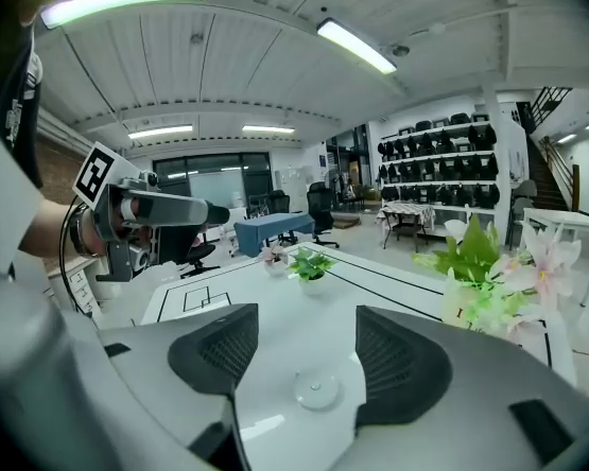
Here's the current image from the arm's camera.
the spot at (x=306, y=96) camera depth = 2.40 m
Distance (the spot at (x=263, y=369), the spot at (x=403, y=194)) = 3.12 m
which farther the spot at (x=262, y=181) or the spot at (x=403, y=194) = The spot at (x=262, y=181)
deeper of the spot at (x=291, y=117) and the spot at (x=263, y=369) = The spot at (x=291, y=117)
